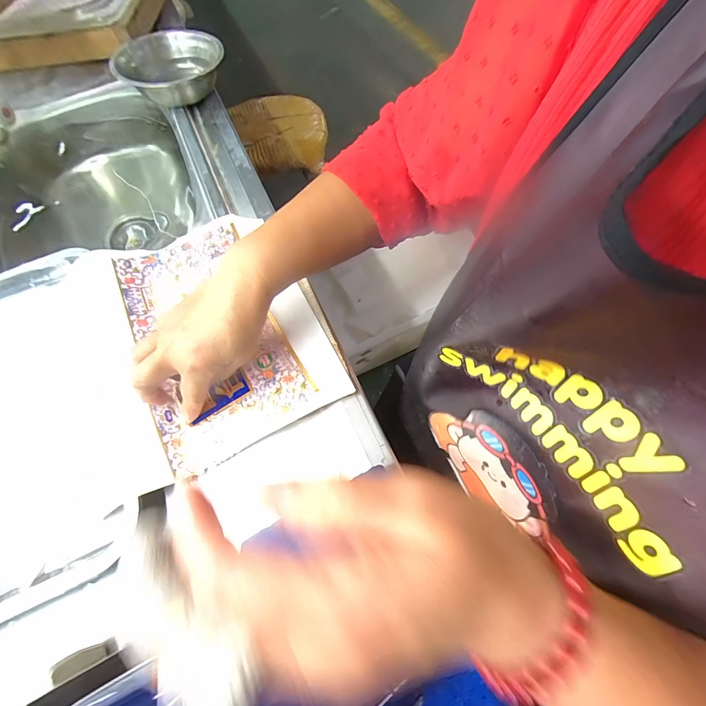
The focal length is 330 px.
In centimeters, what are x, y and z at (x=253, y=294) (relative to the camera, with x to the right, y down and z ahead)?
(-7.8, -4.6, 26.1)

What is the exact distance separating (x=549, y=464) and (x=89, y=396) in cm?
50.0

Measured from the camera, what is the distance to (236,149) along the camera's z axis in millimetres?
478

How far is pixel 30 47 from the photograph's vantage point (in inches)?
26.64

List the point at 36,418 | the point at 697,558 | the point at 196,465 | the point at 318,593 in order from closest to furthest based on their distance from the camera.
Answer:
the point at 318,593 → the point at 697,558 → the point at 196,465 → the point at 36,418

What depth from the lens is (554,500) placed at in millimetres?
193

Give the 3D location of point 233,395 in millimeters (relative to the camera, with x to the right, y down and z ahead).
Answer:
(-116, 41, 323)

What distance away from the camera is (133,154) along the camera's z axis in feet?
1.928

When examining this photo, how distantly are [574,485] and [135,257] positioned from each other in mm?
483

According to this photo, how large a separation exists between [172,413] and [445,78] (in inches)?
14.29

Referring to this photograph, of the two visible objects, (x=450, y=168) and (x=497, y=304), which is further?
(x=450, y=168)

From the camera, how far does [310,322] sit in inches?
13.72

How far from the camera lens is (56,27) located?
69.4 cm

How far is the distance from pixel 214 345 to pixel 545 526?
0.867 feet

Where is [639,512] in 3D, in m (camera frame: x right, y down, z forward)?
(0.134, 0.074, 0.152)

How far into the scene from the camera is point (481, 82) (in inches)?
7.88

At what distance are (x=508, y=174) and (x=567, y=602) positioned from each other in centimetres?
22.3

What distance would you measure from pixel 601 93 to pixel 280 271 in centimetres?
22.1

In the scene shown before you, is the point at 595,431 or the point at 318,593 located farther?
the point at 595,431

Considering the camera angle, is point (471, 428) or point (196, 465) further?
point (196, 465)

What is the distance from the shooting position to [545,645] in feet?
0.380

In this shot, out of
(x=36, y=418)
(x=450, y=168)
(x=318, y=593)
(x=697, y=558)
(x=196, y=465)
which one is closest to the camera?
(x=318, y=593)

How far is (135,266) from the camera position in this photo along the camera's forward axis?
0.397m
